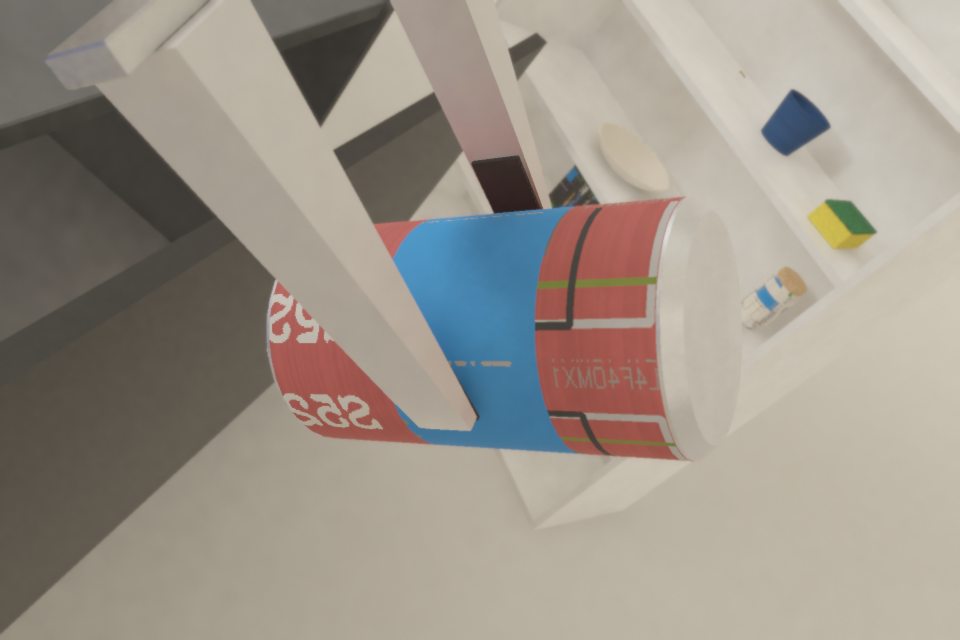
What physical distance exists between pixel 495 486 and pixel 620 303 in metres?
1.47

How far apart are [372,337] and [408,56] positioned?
247.6cm

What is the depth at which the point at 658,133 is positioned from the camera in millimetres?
1755

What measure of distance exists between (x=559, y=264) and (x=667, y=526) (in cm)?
176.6

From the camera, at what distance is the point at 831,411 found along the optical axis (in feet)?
8.91

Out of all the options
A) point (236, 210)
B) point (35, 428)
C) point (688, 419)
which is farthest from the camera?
point (35, 428)

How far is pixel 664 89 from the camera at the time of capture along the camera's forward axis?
5.729 ft

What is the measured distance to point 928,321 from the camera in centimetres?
393.2

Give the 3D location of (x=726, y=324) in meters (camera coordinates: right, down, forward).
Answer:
(0.064, 0.001, 0.222)

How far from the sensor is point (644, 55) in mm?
1783

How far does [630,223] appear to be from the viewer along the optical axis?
201 millimetres

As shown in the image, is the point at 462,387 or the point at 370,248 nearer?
the point at 370,248

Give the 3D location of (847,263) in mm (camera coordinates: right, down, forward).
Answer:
(540, -83, 1255)

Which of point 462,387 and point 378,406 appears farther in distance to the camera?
point 378,406

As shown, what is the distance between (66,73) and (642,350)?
0.12 meters

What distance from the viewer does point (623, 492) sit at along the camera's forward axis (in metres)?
1.67

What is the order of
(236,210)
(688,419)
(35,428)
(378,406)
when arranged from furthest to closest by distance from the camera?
(35,428), (378,406), (688,419), (236,210)

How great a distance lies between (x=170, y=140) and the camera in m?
0.15

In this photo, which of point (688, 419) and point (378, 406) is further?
point (378, 406)

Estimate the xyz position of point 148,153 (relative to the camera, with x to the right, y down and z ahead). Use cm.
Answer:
(-56.5, -28.4, 145.5)

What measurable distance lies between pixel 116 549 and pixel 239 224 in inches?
43.97

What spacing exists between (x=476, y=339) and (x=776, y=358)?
1.21 metres

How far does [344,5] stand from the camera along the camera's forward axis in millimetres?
1095
